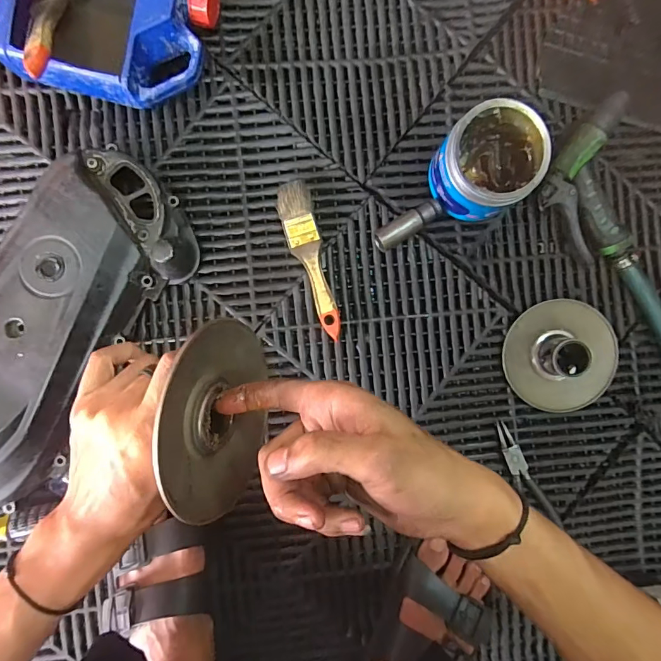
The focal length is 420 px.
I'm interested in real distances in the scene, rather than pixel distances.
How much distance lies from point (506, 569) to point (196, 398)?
0.689 ft

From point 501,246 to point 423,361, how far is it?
161mm

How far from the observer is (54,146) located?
18.41 inches

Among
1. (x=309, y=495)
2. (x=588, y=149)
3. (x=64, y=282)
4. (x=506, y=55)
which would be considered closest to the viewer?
(x=309, y=495)

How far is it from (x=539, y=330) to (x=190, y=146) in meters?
0.447

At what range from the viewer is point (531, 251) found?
49.5cm

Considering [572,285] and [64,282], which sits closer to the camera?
[64,282]

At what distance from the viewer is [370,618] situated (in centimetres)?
49.0

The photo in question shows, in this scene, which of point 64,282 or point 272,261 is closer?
point 64,282

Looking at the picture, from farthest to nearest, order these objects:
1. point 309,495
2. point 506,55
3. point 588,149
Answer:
point 506,55
point 588,149
point 309,495

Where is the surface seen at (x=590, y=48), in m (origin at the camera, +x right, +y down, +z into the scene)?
(0.298, -0.322, 0.485)

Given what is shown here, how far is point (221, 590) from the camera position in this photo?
477 millimetres

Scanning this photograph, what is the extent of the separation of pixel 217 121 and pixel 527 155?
341 millimetres

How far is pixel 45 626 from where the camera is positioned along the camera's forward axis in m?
0.248

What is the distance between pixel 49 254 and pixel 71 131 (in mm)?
168

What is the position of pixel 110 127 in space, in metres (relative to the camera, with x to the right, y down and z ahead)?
(-0.245, -0.226, 0.473)

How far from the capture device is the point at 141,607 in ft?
1.319

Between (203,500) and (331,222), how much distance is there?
0.327 m

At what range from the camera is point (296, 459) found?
20.9 cm

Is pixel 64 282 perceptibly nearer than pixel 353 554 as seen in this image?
Yes

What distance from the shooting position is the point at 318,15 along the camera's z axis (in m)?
0.483

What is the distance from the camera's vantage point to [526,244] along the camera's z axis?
49.5cm

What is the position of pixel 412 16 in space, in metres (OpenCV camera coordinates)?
(0.094, -0.359, 0.486)
